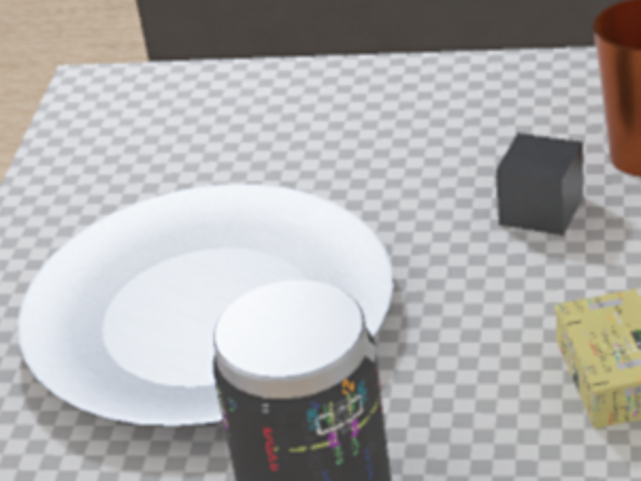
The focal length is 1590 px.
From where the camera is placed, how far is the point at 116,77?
125.9 cm

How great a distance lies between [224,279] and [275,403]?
0.260 meters

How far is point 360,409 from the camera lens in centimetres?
79.4

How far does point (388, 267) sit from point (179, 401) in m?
0.160

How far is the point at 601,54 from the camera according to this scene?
1.029 metres

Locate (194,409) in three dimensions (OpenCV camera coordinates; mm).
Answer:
(-72, 97, 914)

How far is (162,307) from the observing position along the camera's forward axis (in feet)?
3.321

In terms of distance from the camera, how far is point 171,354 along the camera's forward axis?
97.4 cm

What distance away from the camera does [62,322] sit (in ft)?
3.277

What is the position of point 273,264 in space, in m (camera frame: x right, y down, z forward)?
(-0.030, 0.016, 1.035)

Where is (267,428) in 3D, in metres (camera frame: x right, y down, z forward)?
(-0.026, 0.093, 0.784)

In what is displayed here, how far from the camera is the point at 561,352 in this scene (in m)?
0.940

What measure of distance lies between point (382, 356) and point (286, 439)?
0.181 m

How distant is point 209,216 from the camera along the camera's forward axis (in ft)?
3.516

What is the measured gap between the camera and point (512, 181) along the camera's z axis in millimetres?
1021
